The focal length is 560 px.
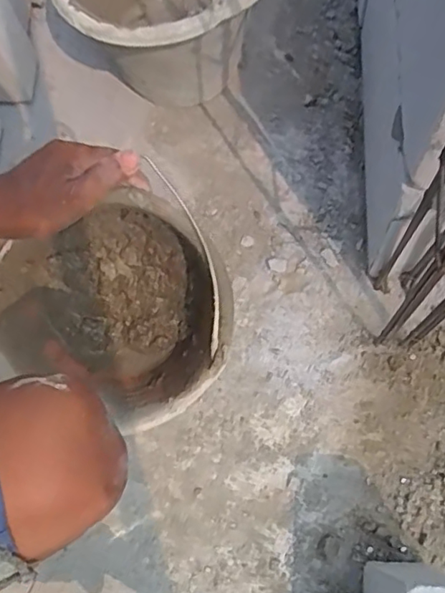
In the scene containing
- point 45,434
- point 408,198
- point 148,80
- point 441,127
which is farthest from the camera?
point 148,80

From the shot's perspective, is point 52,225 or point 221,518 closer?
point 52,225

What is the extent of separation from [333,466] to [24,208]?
0.442 metres

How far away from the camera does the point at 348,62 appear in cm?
84.9

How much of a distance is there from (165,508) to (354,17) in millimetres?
743

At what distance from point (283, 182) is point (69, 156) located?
373 mm

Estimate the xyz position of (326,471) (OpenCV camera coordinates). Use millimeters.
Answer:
(125, 212, 647)

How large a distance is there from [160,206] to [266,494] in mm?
354

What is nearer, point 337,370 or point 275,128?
point 337,370

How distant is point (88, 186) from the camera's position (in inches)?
18.37

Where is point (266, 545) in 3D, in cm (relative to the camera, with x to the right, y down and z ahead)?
(5.1, 29.2, 61.8)

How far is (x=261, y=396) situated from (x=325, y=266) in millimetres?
192

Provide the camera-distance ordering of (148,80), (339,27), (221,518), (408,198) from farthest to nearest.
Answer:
1. (339,27)
2. (148,80)
3. (221,518)
4. (408,198)

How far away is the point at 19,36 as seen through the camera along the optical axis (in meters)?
0.793

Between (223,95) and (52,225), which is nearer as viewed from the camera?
(52,225)

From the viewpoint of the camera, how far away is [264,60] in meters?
0.863

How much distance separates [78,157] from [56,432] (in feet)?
0.788

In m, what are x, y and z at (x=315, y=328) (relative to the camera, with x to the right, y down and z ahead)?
(0.119, 0.045, 0.711)

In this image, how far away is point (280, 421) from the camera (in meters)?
0.670

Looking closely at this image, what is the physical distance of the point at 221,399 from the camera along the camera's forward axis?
0.680 meters

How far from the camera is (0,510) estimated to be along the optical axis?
0.313 meters

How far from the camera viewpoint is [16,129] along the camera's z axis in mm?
831

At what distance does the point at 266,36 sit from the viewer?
0.872m
